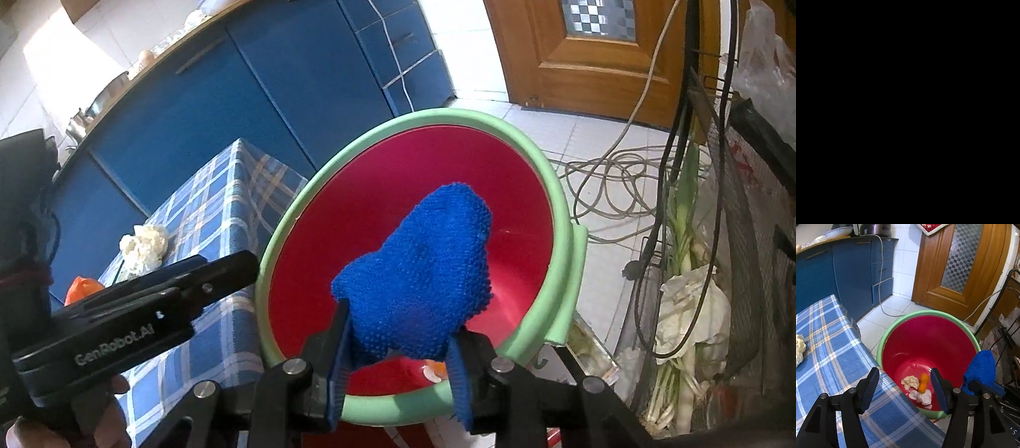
Estimate how far from the lens the orange peel near (923, 384) is. Give it in centimeters. Tell me briefly.
Its depth is about 35 cm.
Estimate how far from the lens the red basin near (925, 336) is. Give it in centimeters. Tell me briefly.
Its depth is about 33 cm.
Estimate how far from the lens the checked worktop near (827, 344) is. Give it in centimeters. Tell me briefly.
Its depth is about 15 cm.
Estimate how far from the lens the surface at (928, 391) is. Give it in centimeters. Tell me briefly.
Its depth is about 35 cm.
Estimate how far from the lens the surface at (871, 268) is. Give it in centimeters. Tell me briefly.
Its depth is about 78 cm.
Estimate how far from the lens the surface at (982, 320) is. Give it in centimeters. Tell me briefly.
Its depth is about 106 cm.
The surface at (869, 338) vs the surface at (932, 324), which is nearer the lens? Tell me briefly.
Going with the surface at (932, 324).
Tell me which of the surface at (920, 420) and the surface at (861, 342) sits nearer to the lens. Tell me briefly.
Looks like the surface at (920, 420).
